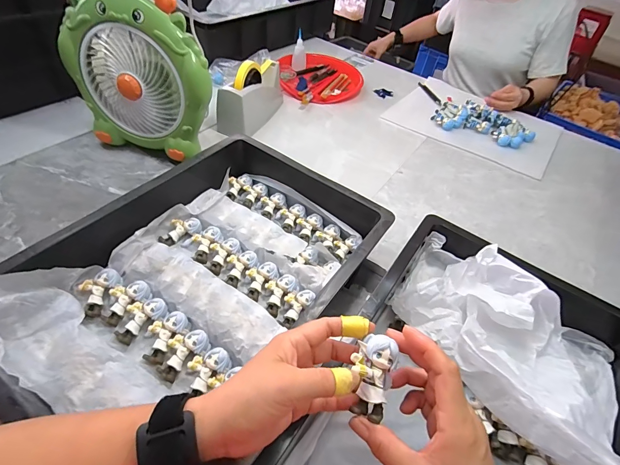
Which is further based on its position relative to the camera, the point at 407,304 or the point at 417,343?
the point at 407,304

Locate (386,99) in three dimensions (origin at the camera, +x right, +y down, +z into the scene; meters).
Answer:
(0.210, -0.366, 0.913)

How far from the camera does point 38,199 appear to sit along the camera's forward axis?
1.844 feet

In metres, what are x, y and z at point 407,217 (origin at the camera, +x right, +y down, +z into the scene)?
(0.181, -0.028, 0.618)

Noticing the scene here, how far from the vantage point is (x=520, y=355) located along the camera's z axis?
40.3 centimetres

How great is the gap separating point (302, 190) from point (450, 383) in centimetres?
42.6

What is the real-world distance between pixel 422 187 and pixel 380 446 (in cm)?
53.2

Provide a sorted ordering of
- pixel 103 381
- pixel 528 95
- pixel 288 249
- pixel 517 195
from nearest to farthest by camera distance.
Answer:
pixel 103 381 → pixel 288 249 → pixel 517 195 → pixel 528 95

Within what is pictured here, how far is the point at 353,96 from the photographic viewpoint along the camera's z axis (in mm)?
891

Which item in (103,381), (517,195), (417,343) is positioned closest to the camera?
(417,343)

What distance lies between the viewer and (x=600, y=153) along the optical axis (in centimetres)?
83.3

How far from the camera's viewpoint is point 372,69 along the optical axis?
1028 mm

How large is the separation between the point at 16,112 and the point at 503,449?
1.066 m

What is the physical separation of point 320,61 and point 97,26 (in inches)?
23.82

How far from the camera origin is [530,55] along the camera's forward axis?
972 millimetres

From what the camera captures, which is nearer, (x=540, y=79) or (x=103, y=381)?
(x=103, y=381)

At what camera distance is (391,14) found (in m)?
2.100

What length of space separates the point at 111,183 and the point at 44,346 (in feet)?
1.047

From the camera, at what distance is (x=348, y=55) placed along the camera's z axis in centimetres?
105.8

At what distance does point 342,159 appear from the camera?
71.0cm

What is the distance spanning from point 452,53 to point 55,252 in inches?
49.44

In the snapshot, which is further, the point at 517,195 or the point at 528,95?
the point at 528,95

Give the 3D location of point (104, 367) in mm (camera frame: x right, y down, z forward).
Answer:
(-221, 145, 356)
